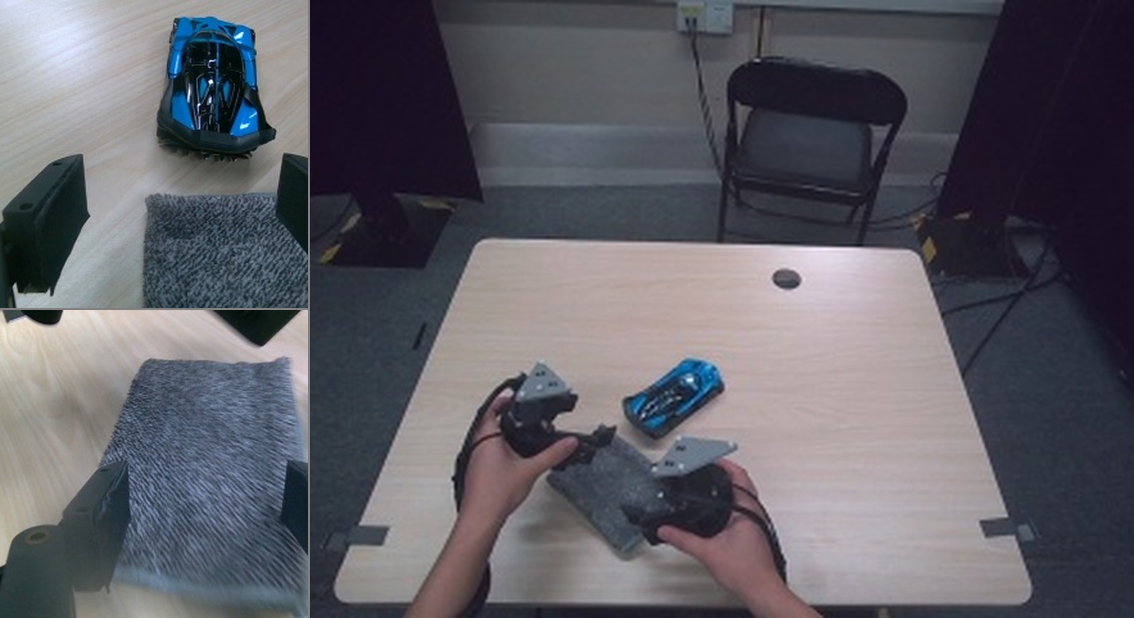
the grey cloth seen at <212, 469> camera range - 0.151 m
real distance the grey cloth seen at <212, 469> to the spot at <37, 549> - 0.105 m
the spot at <37, 549> camera depth - 0.065 m
depth to the spot at <166, 531> - 0.126 m
camera depth of the spot at <248, 552> - 0.107 m
line length the spot at <121, 374> to the spot at <187, 336> - 0.069 m
the spot at <164, 375> distance from lens - 0.209 m
the spot at <187, 336> distance from viewpoint - 0.237 m
